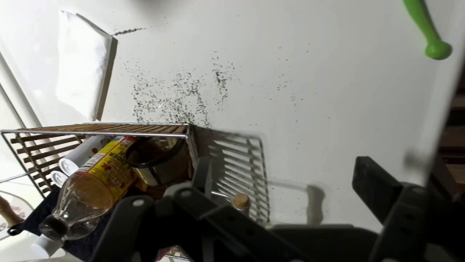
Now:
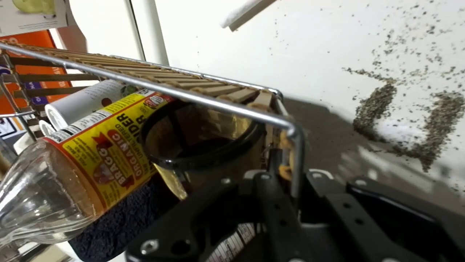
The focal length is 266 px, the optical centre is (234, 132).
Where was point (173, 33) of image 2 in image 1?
[28, 84]
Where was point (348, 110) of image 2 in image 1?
[134, 120]
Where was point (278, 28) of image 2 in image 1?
[89, 83]
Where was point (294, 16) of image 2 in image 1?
[94, 77]
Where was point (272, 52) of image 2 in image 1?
[90, 95]
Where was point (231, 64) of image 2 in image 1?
[70, 101]
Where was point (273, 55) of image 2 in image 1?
[91, 96]
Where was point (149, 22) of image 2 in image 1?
[8, 78]
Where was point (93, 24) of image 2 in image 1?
out of view
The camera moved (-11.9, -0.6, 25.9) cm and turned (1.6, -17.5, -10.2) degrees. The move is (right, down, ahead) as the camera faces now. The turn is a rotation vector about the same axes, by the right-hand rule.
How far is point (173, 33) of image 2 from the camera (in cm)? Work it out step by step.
Same point in image 1: (28, 84)
Lens distortion: small
Without the rotation = (28, 84) rotated by (-1.6, 17.5, 10.2) degrees = (145, 75)
Shift in y = 75 − 33 = 42 px
Pixels from centre = 75 − 132 = -57 px
Depth = (focal length × move down − pixels from centre × move ahead) / shift = (266 × (-0.6) − (-57) × 25.9) / 42 = (-159.6 − (-1476.3)) / 42 = 1316.7 / 42 = 31.4 cm
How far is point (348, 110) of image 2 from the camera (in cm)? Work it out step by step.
Same point in image 1: (134, 120)
Lens distortion: small
Without the rotation = (134, 120) rotated by (-1.6, 17.5, 10.2) degrees = (222, 119)
Shift in x = 222 − 348 = -126 px
Pixels from centre = 222 − 234 = -12 px
Depth = (focal length × move right − pixels from centre × move ahead) / shift = (266 × (-11.9) − (-12) × 25.9) / (-126) = (-3165.4 − (-310.8)) / (-126) = -2854.6 / (-126) = 22.7 cm
